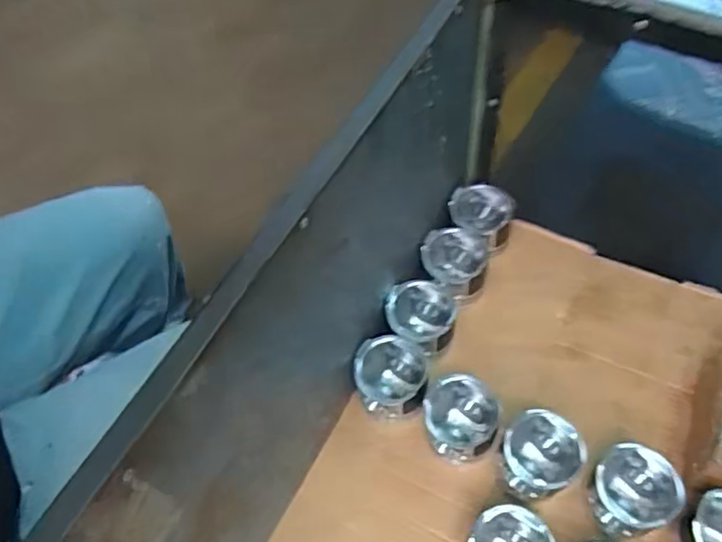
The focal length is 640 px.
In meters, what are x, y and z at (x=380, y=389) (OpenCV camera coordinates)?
(0.022, 0.133, 0.719)

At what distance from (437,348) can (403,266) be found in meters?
0.108

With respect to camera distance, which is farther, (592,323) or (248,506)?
(592,323)

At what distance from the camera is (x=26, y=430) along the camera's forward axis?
0.507 metres

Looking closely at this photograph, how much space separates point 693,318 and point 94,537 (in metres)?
0.724

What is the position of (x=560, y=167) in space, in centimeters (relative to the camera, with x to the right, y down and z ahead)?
(35.3, -18.3, 111.5)

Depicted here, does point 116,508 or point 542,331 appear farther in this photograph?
point 542,331

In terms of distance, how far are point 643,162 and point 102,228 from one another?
0.789 m

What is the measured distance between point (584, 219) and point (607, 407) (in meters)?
0.478

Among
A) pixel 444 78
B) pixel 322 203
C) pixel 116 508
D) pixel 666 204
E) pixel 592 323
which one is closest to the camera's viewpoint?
pixel 116 508

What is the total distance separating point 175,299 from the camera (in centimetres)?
84.7

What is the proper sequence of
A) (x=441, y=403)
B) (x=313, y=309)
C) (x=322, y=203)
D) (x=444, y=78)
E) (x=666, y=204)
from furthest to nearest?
1. (x=666, y=204)
2. (x=441, y=403)
3. (x=444, y=78)
4. (x=313, y=309)
5. (x=322, y=203)

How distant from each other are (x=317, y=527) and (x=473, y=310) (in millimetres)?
326

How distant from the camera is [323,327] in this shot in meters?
0.622

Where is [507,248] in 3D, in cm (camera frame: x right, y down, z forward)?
(20.0, -3.1, 86.4)

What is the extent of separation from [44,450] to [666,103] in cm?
85.7

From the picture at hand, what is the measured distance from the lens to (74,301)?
66.6 cm

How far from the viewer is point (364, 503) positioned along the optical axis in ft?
2.349

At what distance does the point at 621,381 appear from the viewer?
779mm

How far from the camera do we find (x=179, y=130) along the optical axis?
1.740 meters

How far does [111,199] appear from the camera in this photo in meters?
0.702

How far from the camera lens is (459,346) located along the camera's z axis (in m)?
0.822

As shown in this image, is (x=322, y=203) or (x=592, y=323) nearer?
(x=322, y=203)
